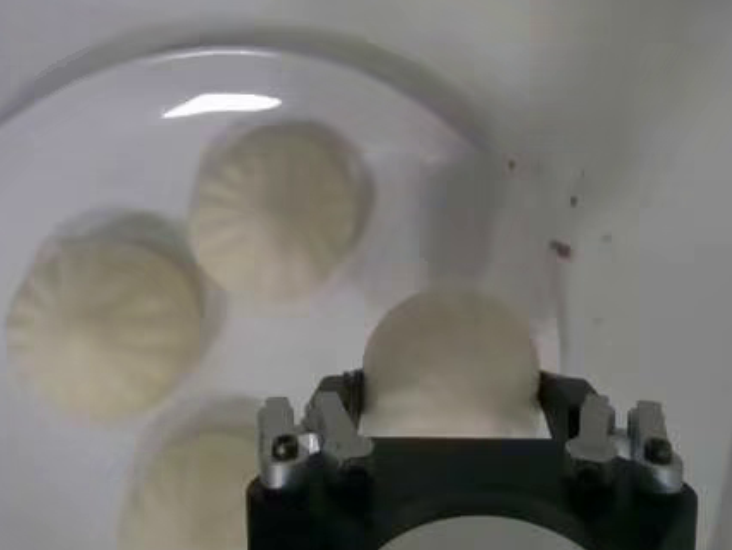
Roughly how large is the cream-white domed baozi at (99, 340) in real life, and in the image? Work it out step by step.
Actual size ≈ 7.4 cm
Edge pixels: (65, 409), (145, 249)
Apparent size = √((145 - 65)² + (409 - 249)²) = 179 px
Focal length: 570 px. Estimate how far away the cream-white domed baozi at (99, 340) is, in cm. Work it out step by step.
Depth = focal length × actual size / apparent size = 570 × 7.4 / 179 = 23.6 cm
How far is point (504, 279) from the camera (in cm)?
31.2
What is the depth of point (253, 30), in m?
0.29
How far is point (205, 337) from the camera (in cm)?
28.4
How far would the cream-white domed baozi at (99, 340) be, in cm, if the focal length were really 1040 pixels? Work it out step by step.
Depth = focal length × actual size / apparent size = 1040 × 7.4 / 179 = 43.0 cm
